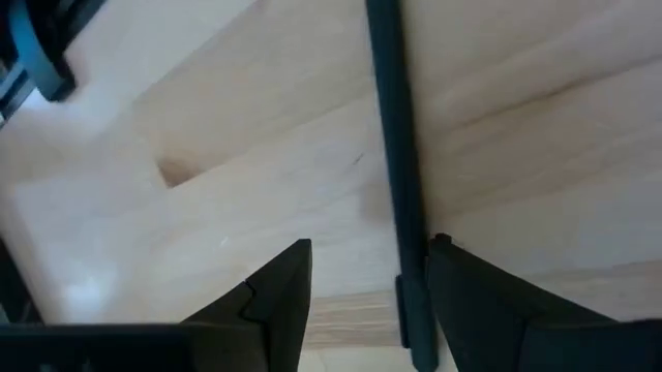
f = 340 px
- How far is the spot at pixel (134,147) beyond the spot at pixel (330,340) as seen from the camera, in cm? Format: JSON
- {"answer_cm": 2.9}
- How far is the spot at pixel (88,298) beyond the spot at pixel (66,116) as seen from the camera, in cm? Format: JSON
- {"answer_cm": 4.1}
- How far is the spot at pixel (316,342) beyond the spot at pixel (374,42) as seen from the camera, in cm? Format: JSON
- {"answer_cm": 4.4}
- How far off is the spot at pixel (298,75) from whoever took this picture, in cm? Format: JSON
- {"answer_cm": 10.8}
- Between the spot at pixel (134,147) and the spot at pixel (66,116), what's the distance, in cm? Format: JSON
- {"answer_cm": 5.9}
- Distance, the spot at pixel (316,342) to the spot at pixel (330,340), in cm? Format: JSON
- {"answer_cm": 0.8}
